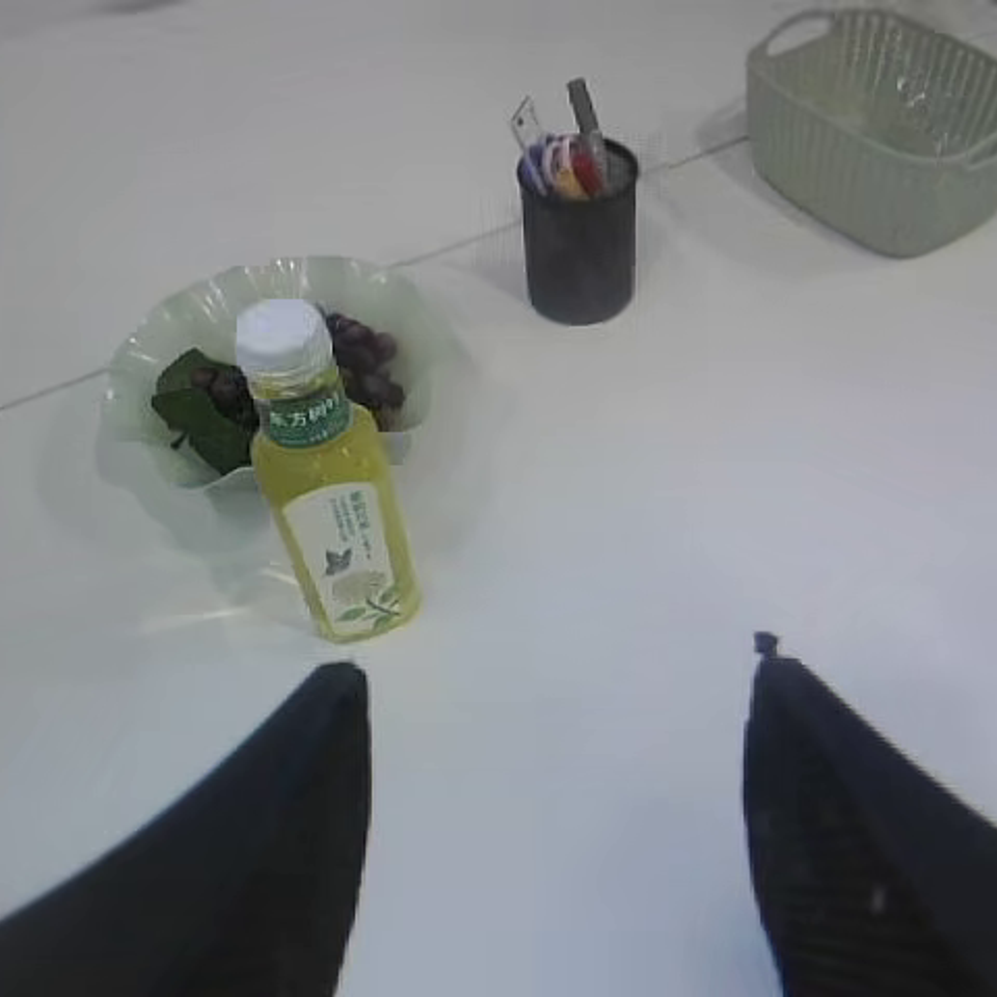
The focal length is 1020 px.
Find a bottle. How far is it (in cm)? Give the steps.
Position in the image: (320, 462)
Edge pixels: (260, 487), (382, 446)
Size in pixels = √((382 - 260)² + (487 - 446)²) = 129 px
Actual size ≈ 6.0 cm
Distance = focal length · actual size / size in pixels = 1020 · 6.0 / 129 = 47.4 cm
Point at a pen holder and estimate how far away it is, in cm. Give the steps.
Position in the image: (580, 244)
Edge pixels: (525, 238), (635, 229)
Size in pixels = √((635 - 525)² + (238 - 229)²) = 110 px
Actual size ≈ 7.6 cm
Distance = focal length · actual size / size in pixels = 1020 · 7.6 / 110 = 70.5 cm
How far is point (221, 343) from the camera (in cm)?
71.3
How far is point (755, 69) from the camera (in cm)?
79.9
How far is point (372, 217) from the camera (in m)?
0.859
